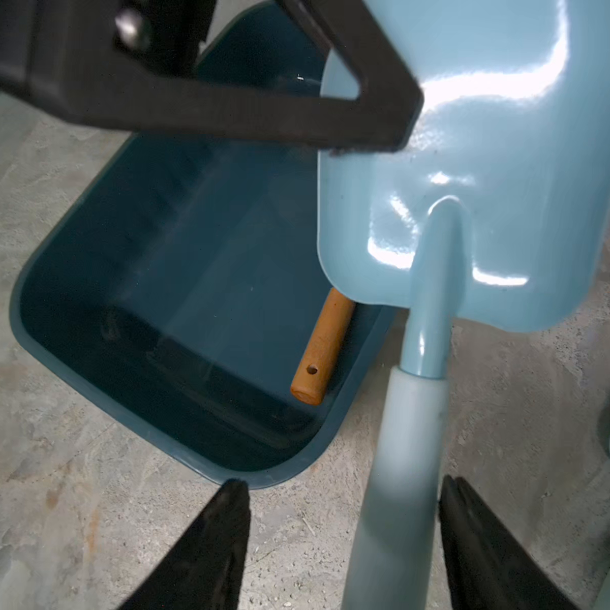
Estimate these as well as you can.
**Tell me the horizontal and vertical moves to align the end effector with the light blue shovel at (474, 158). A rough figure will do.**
4 cm right, 8 cm up

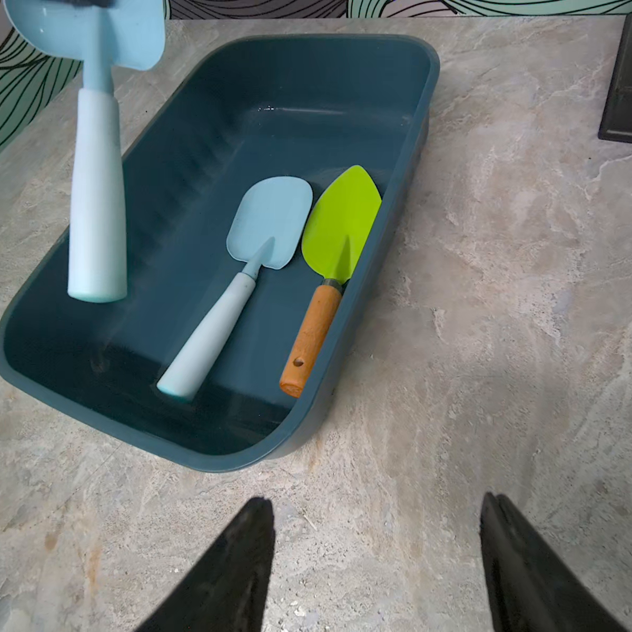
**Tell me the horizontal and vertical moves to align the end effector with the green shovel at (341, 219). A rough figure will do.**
2 cm left, 2 cm up

